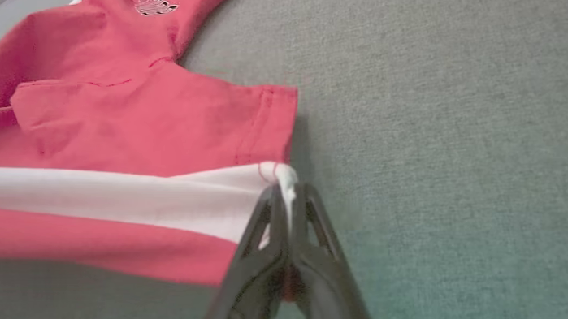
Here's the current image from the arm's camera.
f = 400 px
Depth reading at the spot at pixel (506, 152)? 160 millimetres
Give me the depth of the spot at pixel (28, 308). 214 millimetres
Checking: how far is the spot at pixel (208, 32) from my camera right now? 267 millimetres
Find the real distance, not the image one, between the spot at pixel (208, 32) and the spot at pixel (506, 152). 194 millimetres
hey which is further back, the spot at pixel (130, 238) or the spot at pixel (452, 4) the spot at pixel (452, 4)
